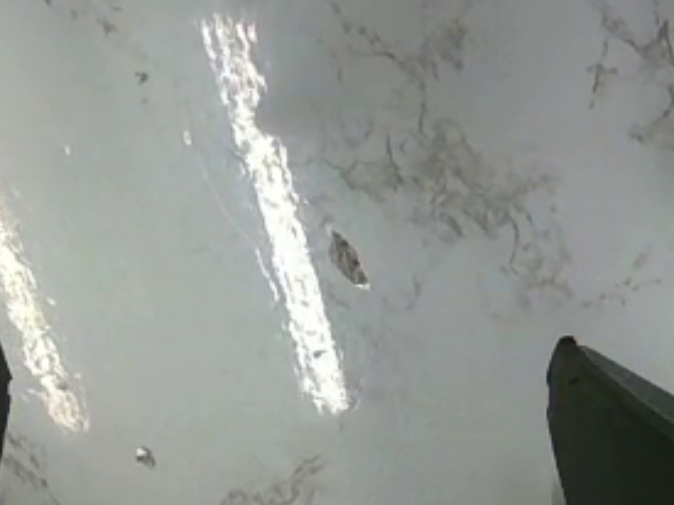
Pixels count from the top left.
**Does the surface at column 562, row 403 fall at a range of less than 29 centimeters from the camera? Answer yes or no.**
yes

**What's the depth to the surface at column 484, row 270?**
I'd say 19.6 centimeters.

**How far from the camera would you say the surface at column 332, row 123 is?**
Approximately 19.0 centimeters.

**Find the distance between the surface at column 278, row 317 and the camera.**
Roughly 21.3 centimeters from the viewpoint.

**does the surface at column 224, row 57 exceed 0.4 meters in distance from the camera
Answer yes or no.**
no

